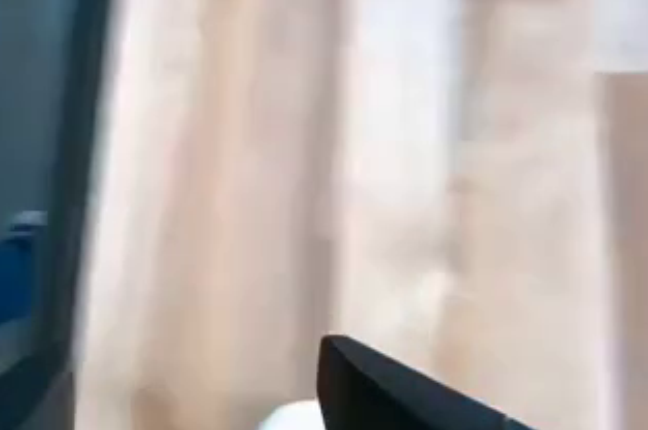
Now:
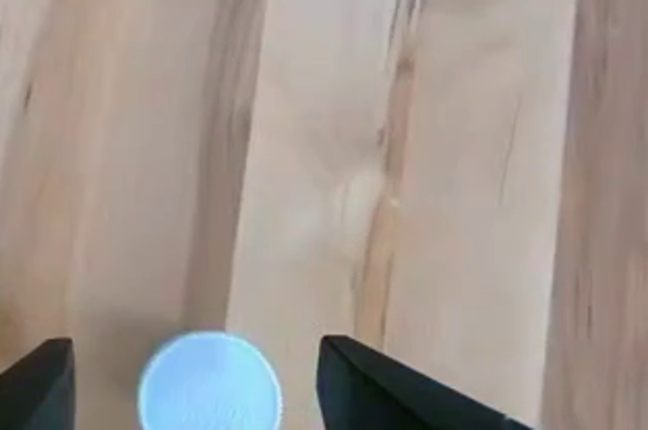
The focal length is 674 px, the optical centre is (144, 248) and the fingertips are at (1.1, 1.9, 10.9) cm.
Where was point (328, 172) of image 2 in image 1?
[402, 275]
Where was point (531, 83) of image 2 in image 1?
[568, 191]
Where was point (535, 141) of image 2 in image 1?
[579, 237]
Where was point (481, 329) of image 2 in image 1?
[552, 395]
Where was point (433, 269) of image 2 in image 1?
[503, 347]
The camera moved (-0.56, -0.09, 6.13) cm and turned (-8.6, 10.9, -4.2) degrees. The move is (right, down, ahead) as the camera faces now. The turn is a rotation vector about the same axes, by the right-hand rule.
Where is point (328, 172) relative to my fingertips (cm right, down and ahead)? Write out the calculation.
Match in image 1: (402, 275)
Lens distortion: small
Corrected for the turn = (402, 275) rotated by (8.6, -10.9, 4.2) degrees = (265, 188)
Shift in x = 265 - 328 = -63 px
Pixels from centre = 265 - 144 = 121 px
Depth = (focal length · move right - pixels from centre · move ahead) / shift = (674 · (-0.56) - 121 · 6.13) / (-63) = (-377.44 - 741.73) / (-63) = -1119.17 / (-63) = 17.8 cm
Right of the camera = (x - centre x) · depth / focal length = (328 - 144) · 17.8 / 674 = 4.9 cm
Down from the camera = (y - centre y) · depth / focal length = (172 - 248) · 17.8 / 674 = -2.0 cm
From the fingertips = (right, down, depth) - fingertips = (4.9, -2.0, 17.8) - (1.1, 1.9, 10.9) = (3.8, -3.9, 6.9) cm
Between the fingers? no
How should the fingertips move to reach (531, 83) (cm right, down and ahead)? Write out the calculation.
Match in image 1: (568, 191)
Lens distortion: small
Corrected for the turn = (568, 191) rotated by (8.6, -10.9, 4.2) degrees = (419, 122)
Shift in x = 419 - 531 = -112 px
Pixels from centre = 419 - 144 = 275 px
Depth = (focal length · move right - pixels from centre · move ahead) / shift = (674 · (-0.56) - 275 · 6.13) / (-112) = (-377.44 - 1685.75) / (-112) = -2063.19 / (-112) = 18.4 cm
Right of the camera = (x - centre x) · depth / focal length = (531 - 144) · 18.4 / 674 = 10.6 cm
Down from the camera = (y - centre y) · depth / focal length = (83 - 248) · 18.4 / 674 = -4.5 cm
From the fingertips = (right, down, depth) - fingertips = (10.6, -4.5, 18.4) - (1.1, 1.9, 10.9) = (9.5, -6.4, 7.5) cm
Between the fingers? no
